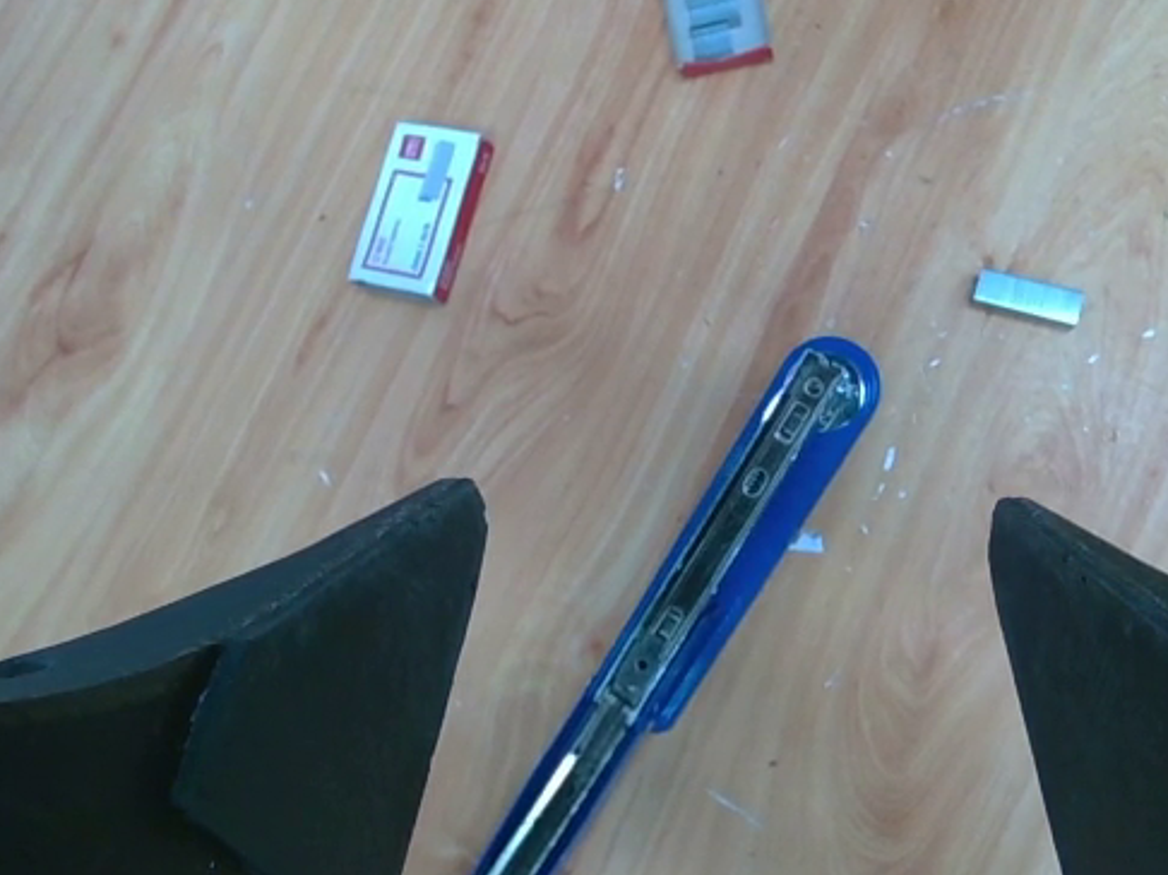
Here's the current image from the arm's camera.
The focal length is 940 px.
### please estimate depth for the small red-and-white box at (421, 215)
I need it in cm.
37.1 cm

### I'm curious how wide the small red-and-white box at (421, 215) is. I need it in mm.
41 mm

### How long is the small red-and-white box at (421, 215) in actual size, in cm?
6.9 cm

